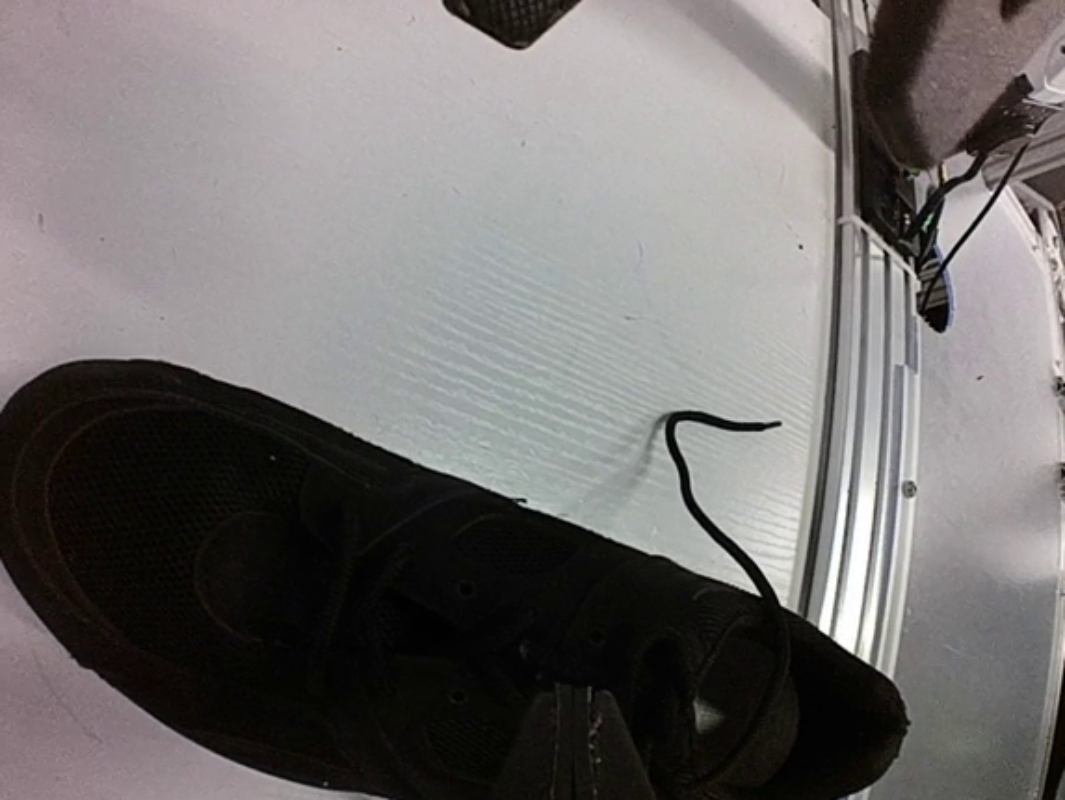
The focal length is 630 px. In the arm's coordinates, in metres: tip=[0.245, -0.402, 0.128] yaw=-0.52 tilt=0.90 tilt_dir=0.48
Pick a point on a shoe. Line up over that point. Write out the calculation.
Shoe: pixel (344, 616)
Spot straight below the gripper: (477, 674)
Error right in the picture ≈ -0.027 m
Error up in the picture ≈ 0.011 m
Picture right, in the arm's axes = (cos(yaw), sin(yaw)) = (cos(-0.52), sin(-0.52)) = (0.868, -0.497)
Picture up, in the arm's axes = (-sin(yaw), cos(yaw)) = (0.497, 0.868)
Move = error right * picture right + error up * picture up = -0.027 * (0.868, -0.497) + 0.011 * (0.497, 0.868) = (-0.018, 0.023) m
New position = tip + move = (0.245, -0.402) + (-0.018, 0.023) = (0.227, -0.379) m
Distance to move = sqrt((-0.018)^2 + 0.023^2) = 0.029 m
Lined up already (within 0.02 m)? 0.029 >= 0.02, so no
